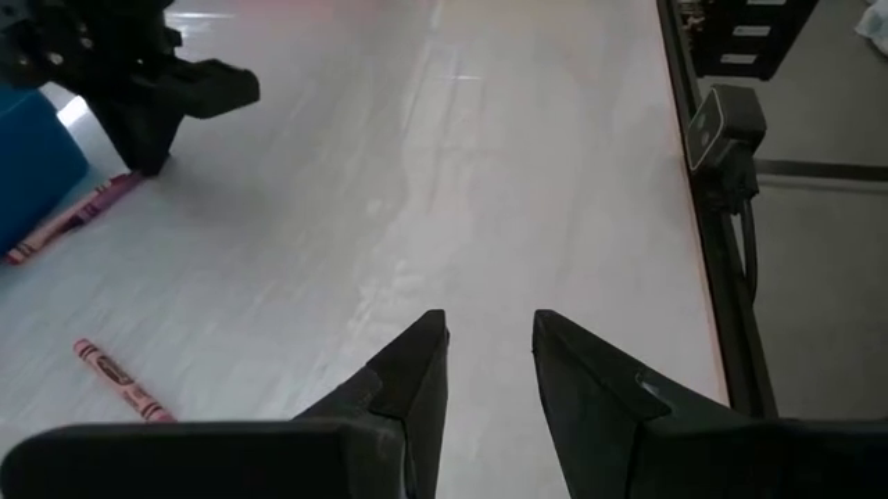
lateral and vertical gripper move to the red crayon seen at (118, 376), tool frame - 0.190 meters left and 0.089 meters down
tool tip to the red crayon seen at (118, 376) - 0.236 meters
